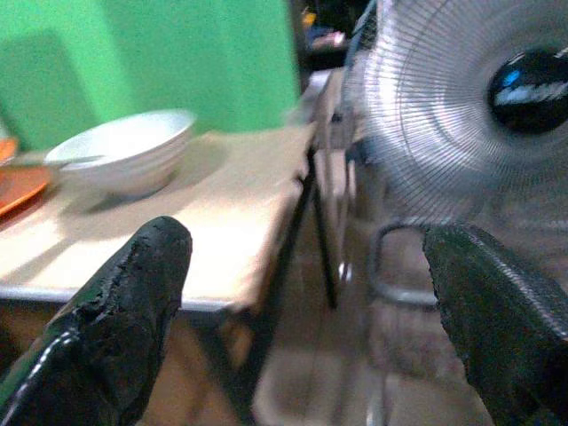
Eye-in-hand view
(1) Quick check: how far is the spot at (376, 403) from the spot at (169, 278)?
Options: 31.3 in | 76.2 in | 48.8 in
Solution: 31.3 in
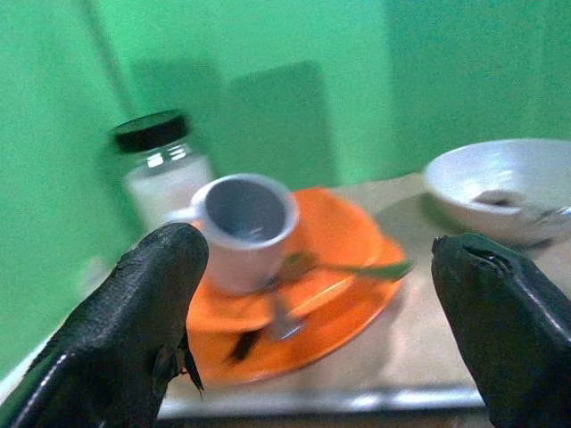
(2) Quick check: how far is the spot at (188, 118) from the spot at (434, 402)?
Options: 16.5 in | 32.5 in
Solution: 16.5 in
